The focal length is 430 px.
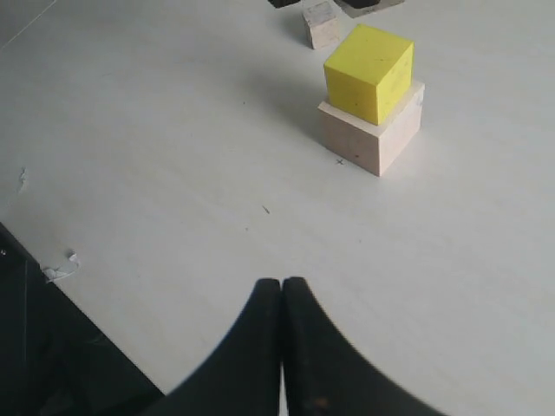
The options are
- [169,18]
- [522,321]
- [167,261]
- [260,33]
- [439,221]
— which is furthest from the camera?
[169,18]

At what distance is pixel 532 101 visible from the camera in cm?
50.0

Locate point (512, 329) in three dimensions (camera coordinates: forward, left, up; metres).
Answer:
(0.392, -0.214, -0.126)

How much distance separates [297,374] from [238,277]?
40.5cm

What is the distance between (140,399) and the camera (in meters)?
0.464

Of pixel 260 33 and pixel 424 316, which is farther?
pixel 260 33

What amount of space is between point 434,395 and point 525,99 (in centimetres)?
34.8

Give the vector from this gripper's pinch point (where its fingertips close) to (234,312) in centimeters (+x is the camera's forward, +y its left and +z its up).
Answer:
(33.4, 4.5, -9.5)

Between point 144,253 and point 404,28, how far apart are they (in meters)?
0.460

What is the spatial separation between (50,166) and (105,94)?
137 mm

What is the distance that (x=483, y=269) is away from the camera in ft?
1.383

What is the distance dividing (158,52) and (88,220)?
0.972ft

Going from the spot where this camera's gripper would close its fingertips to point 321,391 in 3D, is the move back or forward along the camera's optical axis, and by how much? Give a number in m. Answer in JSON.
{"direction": "back", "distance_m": 0.054}

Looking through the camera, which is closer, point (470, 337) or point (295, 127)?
point (470, 337)

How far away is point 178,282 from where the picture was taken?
19.10 inches

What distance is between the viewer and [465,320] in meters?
0.404

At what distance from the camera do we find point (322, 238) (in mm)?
473

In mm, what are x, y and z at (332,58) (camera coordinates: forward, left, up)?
(408, -54, 127)

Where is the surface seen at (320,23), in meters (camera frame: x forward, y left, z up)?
(0.584, -0.060, 0.228)

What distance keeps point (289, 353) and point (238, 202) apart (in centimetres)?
43.1

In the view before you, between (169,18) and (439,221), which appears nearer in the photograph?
(439,221)

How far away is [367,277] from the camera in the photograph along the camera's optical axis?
442mm

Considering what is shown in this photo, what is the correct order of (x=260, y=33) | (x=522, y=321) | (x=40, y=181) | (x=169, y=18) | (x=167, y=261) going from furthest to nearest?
1. (x=169, y=18)
2. (x=260, y=33)
3. (x=40, y=181)
4. (x=167, y=261)
5. (x=522, y=321)

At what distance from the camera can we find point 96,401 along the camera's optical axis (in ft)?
1.646

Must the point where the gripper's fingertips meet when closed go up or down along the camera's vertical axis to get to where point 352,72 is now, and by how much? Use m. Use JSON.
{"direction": "up", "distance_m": 0.143}

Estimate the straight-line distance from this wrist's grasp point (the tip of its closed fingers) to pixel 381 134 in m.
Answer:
0.337

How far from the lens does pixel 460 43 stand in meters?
0.564
